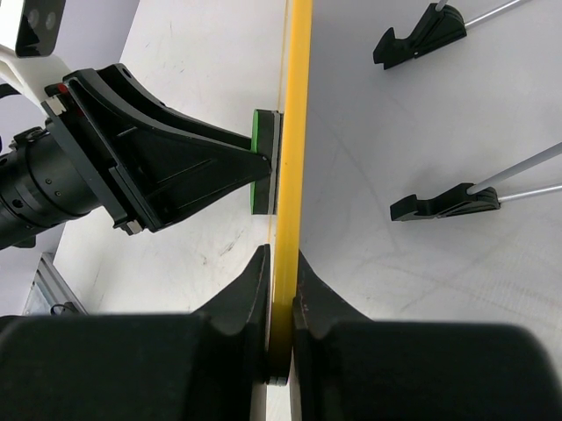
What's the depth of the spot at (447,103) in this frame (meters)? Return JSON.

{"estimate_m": 0.28}

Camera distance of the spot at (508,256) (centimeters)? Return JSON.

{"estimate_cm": 24}

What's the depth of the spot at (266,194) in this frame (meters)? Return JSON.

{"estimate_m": 0.24}

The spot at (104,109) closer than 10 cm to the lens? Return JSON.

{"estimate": false}

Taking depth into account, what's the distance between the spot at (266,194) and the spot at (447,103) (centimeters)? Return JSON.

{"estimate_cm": 17}

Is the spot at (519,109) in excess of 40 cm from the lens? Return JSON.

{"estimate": false}

